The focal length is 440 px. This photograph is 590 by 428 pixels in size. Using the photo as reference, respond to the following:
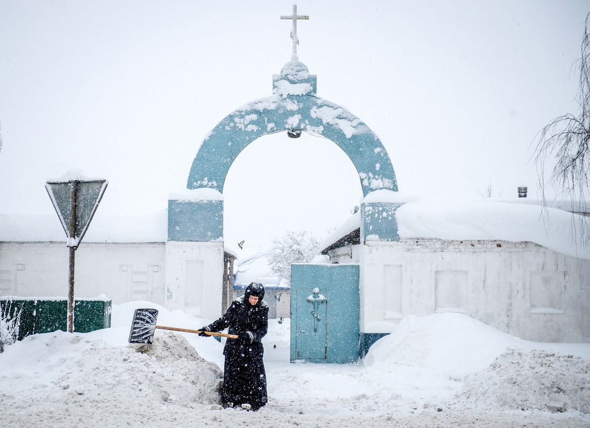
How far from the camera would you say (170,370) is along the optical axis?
5902 millimetres

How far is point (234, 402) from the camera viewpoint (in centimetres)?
607

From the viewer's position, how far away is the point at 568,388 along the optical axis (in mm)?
5402

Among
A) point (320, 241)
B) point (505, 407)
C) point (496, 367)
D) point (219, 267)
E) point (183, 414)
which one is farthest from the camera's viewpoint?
point (320, 241)

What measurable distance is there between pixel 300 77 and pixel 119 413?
8850mm

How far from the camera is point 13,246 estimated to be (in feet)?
35.9

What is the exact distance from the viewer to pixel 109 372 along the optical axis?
17.8 feet

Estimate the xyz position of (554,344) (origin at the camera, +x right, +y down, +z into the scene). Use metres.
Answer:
(5.54, 2.79, 9.36)

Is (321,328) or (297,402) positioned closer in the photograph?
(297,402)

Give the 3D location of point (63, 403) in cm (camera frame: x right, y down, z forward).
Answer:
(-250, 205, 472)

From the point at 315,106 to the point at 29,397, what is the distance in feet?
28.2

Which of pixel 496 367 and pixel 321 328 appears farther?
pixel 321 328

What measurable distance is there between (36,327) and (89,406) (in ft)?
10.6

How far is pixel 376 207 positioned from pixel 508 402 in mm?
5890

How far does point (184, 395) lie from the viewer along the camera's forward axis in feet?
18.0

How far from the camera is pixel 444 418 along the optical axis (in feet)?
16.4

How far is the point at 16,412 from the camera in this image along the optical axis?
439 cm

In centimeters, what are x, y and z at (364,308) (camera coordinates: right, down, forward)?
(166, 224, 1040)

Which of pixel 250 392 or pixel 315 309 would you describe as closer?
pixel 250 392

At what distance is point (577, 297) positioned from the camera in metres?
10.1

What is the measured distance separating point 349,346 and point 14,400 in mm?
7428

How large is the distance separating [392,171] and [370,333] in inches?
158

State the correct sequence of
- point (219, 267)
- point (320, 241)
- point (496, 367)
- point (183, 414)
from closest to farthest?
point (183, 414) → point (496, 367) → point (219, 267) → point (320, 241)
